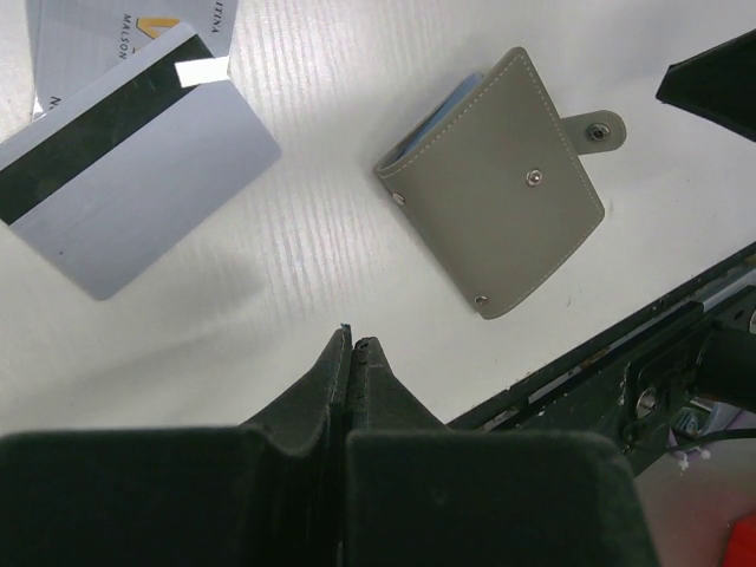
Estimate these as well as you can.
card holder (x, y):
(496, 182)
